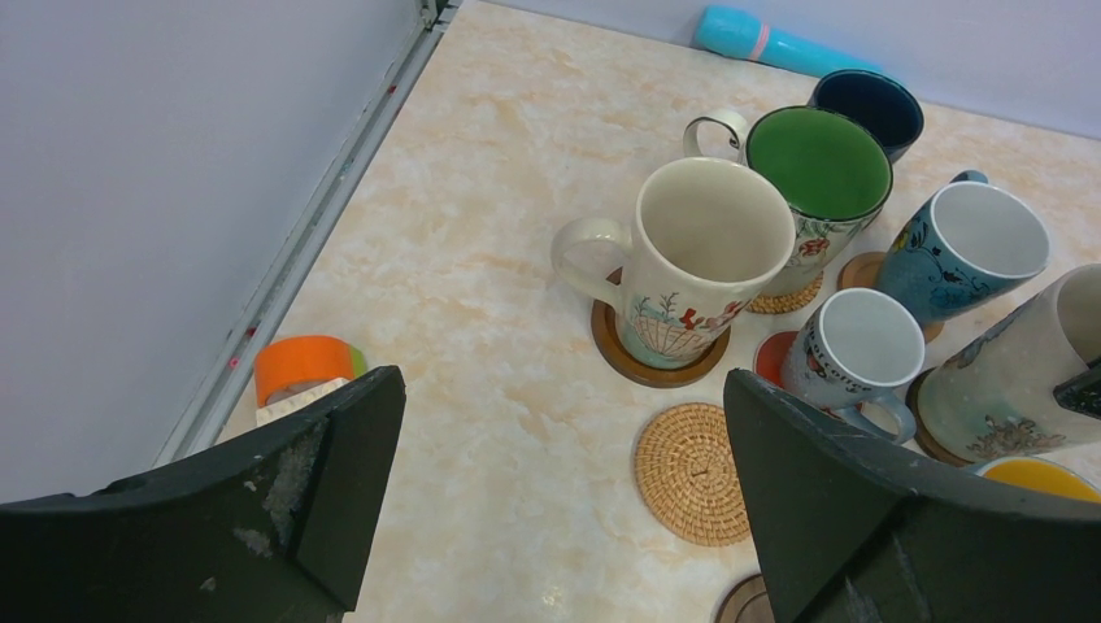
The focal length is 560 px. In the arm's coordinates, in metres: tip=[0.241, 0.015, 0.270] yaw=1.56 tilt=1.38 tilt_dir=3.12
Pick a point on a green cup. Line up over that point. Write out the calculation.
Green cup: pixel (819, 175)
Spot straight below the gripper: (535, 529)
Error right in the image ≈ 0.206 m
Error up in the image ≈ 0.238 m
Image right, in the arm's axes = (cos(yaw), sin(yaw)) = (cos(1.56), sin(1.56)) = (0.011, 1.000)
Image up, in the arm's axes = (-sin(yaw), cos(yaw)) = (-1.000, 0.011)
Move = error right * image right + error up * image up = 0.206 * (0.011, 1.000) + 0.238 * (-1.000, 0.011) = (-0.236, 0.209) m
Goal = tip + move = (0.241, 0.015) + (-0.236, 0.209) = (0.005, 0.224) m
Length of the move = sqrt((-0.236)^2 + 0.209^2) = 0.315 m
Lined up before the move (within 0.02 m)? 0.315 >= 0.02, so no
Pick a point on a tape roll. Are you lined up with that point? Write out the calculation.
Tape roll: pixel (305, 367)
Spot straight below the gripper: (535, 529)
Error right in the image ≈ -0.152 m
Error up in the image ≈ 0.089 m
Image right, in the arm's axes = (cos(yaw), sin(yaw)) = (cos(1.56), sin(1.56)) = (0.011, 1.000)
Image up, in the arm's axes = (-sin(yaw), cos(yaw)) = (-1.000, 0.011)
Move = error right * image right + error up * image up = -0.152 * (0.011, 1.000) + 0.089 * (-1.000, 0.011) = (-0.091, -0.151) m
Goal = tip + move = (0.241, 0.015) + (-0.091, -0.151) = (0.150, -0.136) m
Length of the move = sqrt((-0.091)^2 + (-0.151)^2) = 0.176 m
Lined up (within 0.02 m)? 0.176 >= 0.02, so no
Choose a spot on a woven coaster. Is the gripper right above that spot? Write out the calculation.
Woven coaster: pixel (693, 474)
Spot straight below the gripper: (535, 529)
Error right in the image ≈ 0.110 m
Error up in the image ≈ 0.036 m
Image right, in the arm's axes = (cos(yaw), sin(yaw)) = (cos(1.56), sin(1.56)) = (0.011, 1.000)
Image up, in the arm's axes = (-sin(yaw), cos(yaw)) = (-1.000, 0.011)
Move = error right * image right + error up * image up = 0.110 * (0.011, 1.000) + 0.036 * (-1.000, 0.011) = (-0.035, 0.110) m
Goal = tip + move = (0.241, 0.015) + (-0.035, 0.110) = (0.206, 0.125) m
Length of the move = sqrt((-0.035)^2 + 0.110^2) = 0.115 m
Lined up (within 0.02 m)? 0.115 >= 0.02, so no
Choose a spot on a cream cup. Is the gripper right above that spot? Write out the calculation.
Cream cup: pixel (708, 253)
Spot straight below the gripper: (535, 529)
Error right in the image ≈ 0.113 m
Error up in the image ≈ 0.167 m
Image right, in the arm's axes = (cos(yaw), sin(yaw)) = (cos(1.56), sin(1.56)) = (0.011, 1.000)
Image up, in the arm's axes = (-sin(yaw), cos(yaw)) = (-1.000, 0.011)
Move = error right * image right + error up * image up = 0.113 * (0.011, 1.000) + 0.167 * (-1.000, 0.011) = (-0.166, 0.115) m
Goal = tip + move = (0.241, 0.015) + (-0.166, 0.115) = (0.075, 0.130) m
Length of the move = sqrt((-0.166)^2 + 0.115^2) = 0.202 m
Lined up (within 0.02 m)? 0.202 >= 0.02, so no
